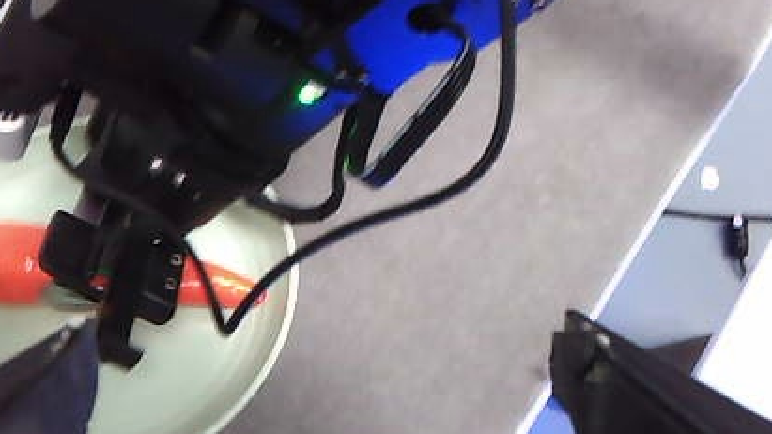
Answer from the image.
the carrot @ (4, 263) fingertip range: 323 millimeters.
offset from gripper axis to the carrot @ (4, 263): Left 157 millimeters, then down 116 millimeters.
